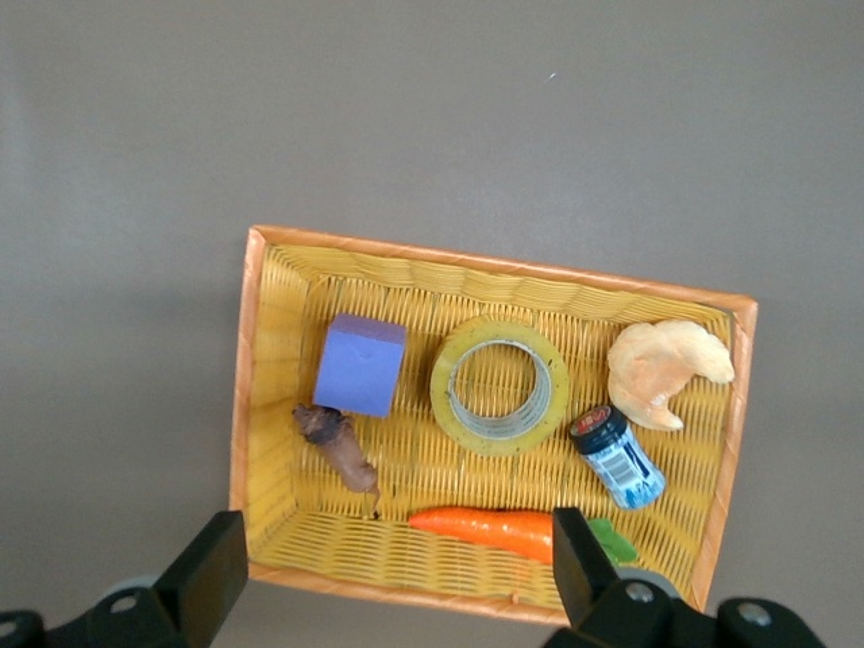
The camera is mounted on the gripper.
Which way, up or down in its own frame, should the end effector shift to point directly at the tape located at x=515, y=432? down
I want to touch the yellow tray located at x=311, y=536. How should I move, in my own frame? 9.5 centimeters to the left, 15.7 centimeters down and 27.6 centimeters forward
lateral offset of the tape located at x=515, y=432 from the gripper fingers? 7.9 centimeters to the right
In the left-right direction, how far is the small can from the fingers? 15.0 centimeters to the right
